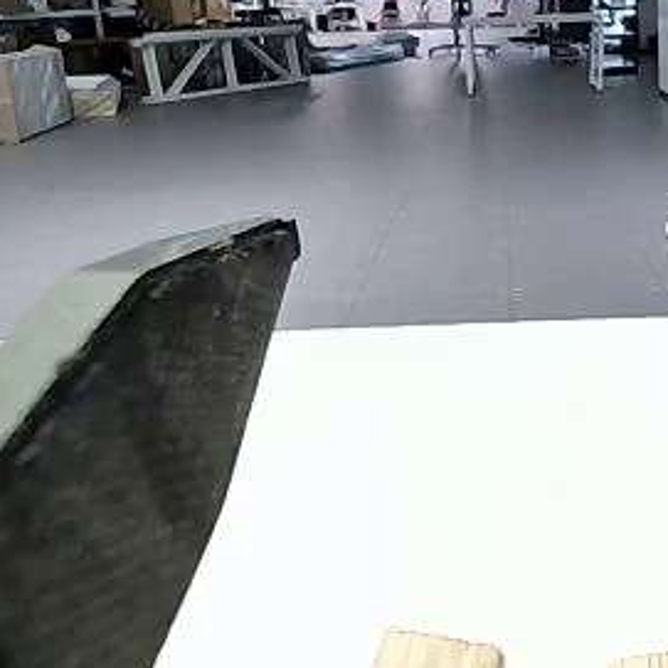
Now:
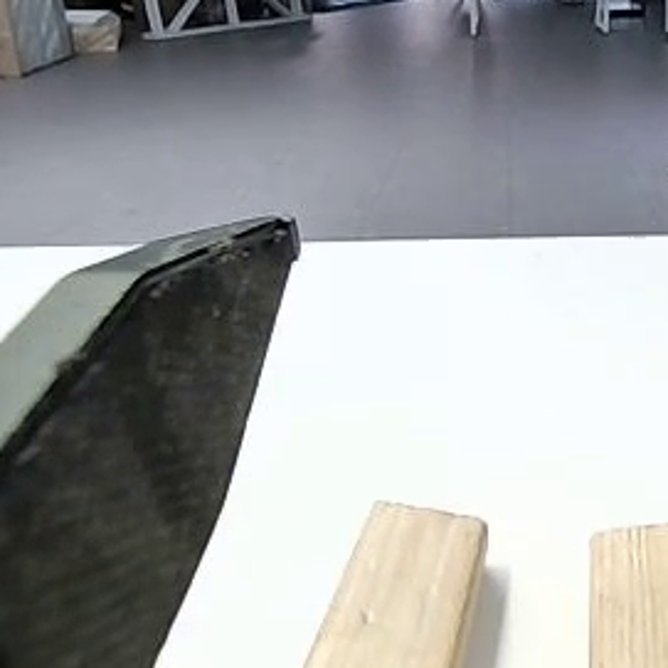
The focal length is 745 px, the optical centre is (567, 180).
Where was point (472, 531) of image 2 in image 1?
[488, 661]
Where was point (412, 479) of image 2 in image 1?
[424, 595]
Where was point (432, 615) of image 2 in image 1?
out of view
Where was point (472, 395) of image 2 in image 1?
[482, 499]
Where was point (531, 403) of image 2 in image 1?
[542, 507]
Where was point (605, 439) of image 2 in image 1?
[619, 548]
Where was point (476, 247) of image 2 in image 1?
[482, 334]
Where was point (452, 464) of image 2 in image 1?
[464, 578]
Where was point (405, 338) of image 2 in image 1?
[412, 436]
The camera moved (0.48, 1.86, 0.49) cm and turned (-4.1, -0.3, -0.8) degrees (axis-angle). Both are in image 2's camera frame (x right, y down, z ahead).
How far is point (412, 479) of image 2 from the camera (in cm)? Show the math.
In image 1: (424, 595)
Lens distortion: small
Corrected for the turn = (424, 595) rotated by (4.1, 0.3, 0.8) degrees = (428, 525)
Shift in y = 525 - 479 = 46 px
Pixels from centre = 525 - 180 = 345 px
Depth = (focal length * move down - pixels from centre * move ahead) / shift = (745 * 1.86 - 345 * 0.49) / 46 = (1385.7 - 169.05) / 46 = 1216.65 / 46 = 26.4 cm
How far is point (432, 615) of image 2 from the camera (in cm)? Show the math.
In image 1: out of view, so can't triangulate
Depth ≈ 20.2 cm
